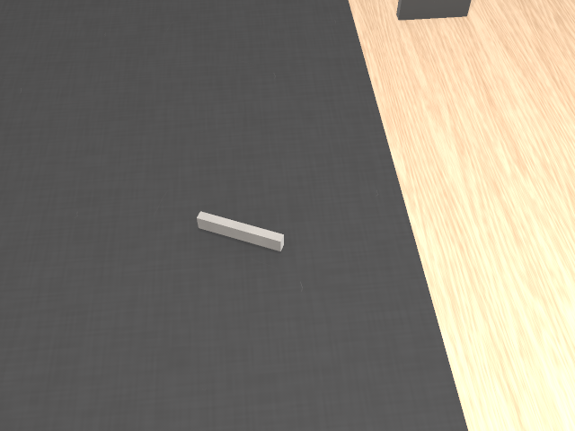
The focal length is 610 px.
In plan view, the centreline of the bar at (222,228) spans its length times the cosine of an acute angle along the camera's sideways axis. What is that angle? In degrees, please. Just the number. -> 19
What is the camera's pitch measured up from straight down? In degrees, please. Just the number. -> 39
